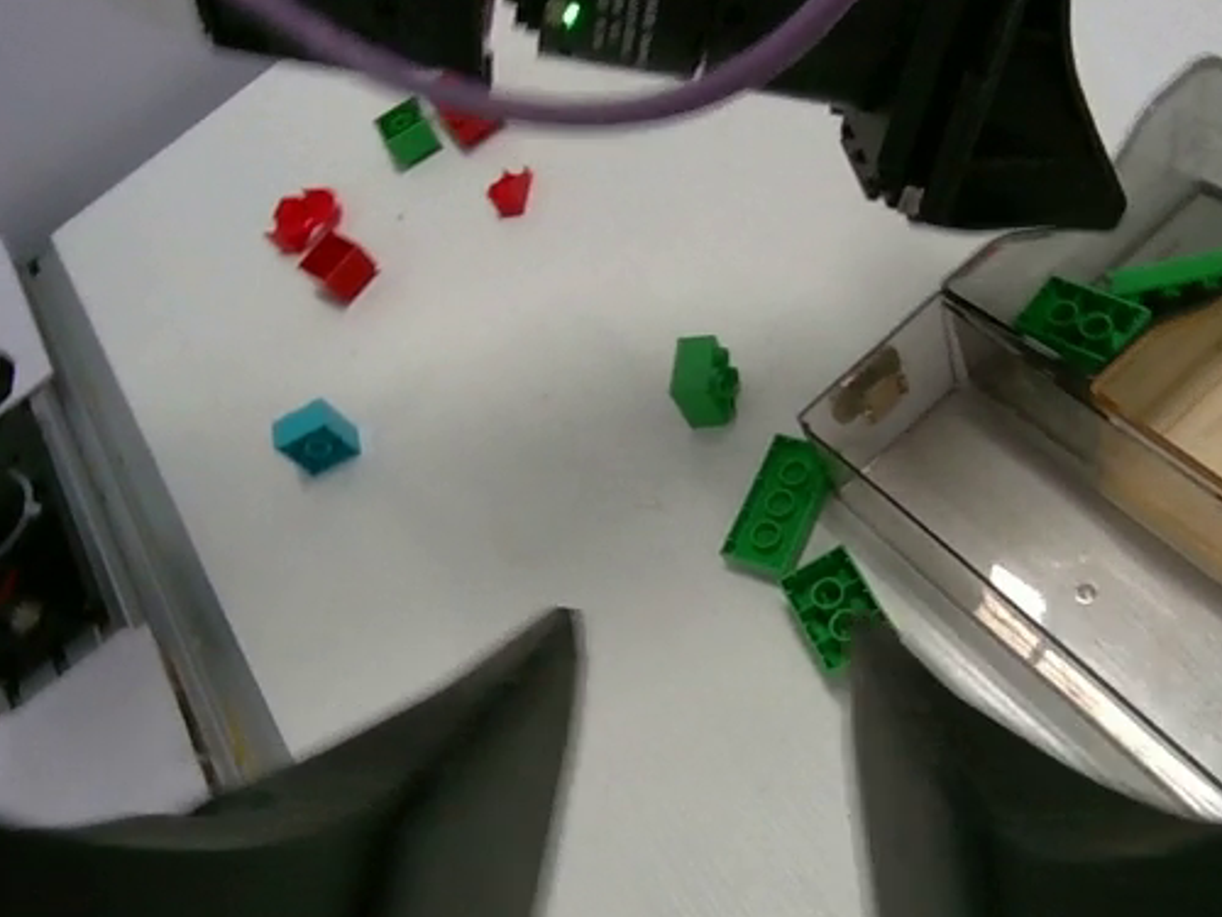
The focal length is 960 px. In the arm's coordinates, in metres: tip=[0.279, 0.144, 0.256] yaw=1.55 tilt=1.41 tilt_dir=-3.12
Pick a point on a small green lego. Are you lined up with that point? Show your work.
Small green lego: at (827, 590)
Where the gripper would land if lowered straight down: (902, 881)
Gap right in the picture ≈ -0.021 m
Gap up in the picture ≈ 0.113 m
Picture right, in the arm's axes = (cos(yaw), sin(yaw)) = (cos(1.55), sin(1.55)) = (0.021, 1.000)
Picture up, in the arm's axes = (-sin(yaw), cos(yaw)) = (-1.000, 0.021)
Move = gap right × picture right + gap up × picture up = -0.021 × (0.021, 1.000) + 0.113 × (-1.000, 0.021) = (-0.113, -0.019) m
Goal = tip + move = (0.279, 0.144) + (-0.113, -0.019) = (0.166, 0.125) m
Distance to move = √((-0.113)² + (-0.019)²) = 0.115 m
Lined up (within 0.02 m)? 0.115 ≥ 0.02, so no
